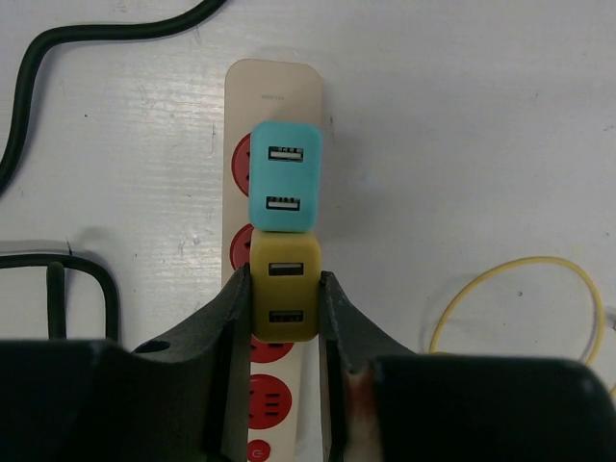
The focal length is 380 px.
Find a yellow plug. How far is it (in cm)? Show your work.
Location: (285, 259)
Edge pixels: (285, 233), (285, 341)
Size in the image = 341 - 233 = 108 px
Actual size: about 3.9 cm
Depth = focal length * actual size / size in the image = 380 * 3.9 / 108 = 13.7 cm
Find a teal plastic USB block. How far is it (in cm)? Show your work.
Location: (285, 148)
Edge pixels: (283, 231), (287, 123)
Size in the image = sqrt((287 - 283)^2 + (231 - 123)^2) = 108 px
Actual size: about 3.9 cm
Depth = focal length * actual size / size in the image = 380 * 3.9 / 108 = 13.7 cm
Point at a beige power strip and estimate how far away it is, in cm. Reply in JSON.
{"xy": [264, 90], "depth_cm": 17.2}
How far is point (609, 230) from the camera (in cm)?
23.3
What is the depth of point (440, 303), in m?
0.24
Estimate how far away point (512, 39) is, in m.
0.20
